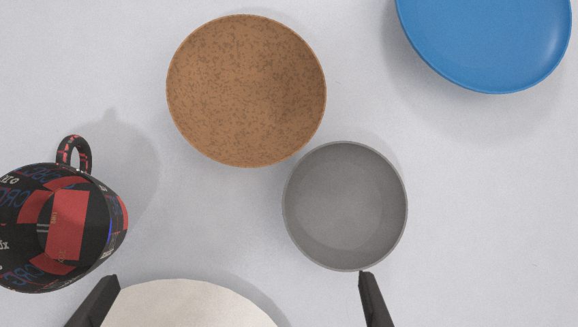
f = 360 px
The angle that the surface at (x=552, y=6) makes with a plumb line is 52 deg.
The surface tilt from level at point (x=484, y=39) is 0 deg.
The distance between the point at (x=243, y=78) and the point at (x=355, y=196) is 169 mm.
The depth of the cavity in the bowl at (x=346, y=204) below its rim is 25 mm.
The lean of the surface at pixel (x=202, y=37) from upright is 32 deg.
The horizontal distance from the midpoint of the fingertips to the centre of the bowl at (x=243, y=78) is 139 mm.
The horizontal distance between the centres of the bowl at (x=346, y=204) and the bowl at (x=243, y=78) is 142 mm.
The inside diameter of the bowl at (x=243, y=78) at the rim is 145 mm.
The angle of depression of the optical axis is 78 deg.
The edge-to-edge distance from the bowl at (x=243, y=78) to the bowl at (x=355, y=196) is 10 mm.
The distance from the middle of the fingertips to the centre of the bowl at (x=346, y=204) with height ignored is 110 mm.
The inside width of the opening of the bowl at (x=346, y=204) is 120 mm.
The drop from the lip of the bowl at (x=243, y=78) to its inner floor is 39 mm.
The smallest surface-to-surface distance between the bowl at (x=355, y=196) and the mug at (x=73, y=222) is 138 mm.
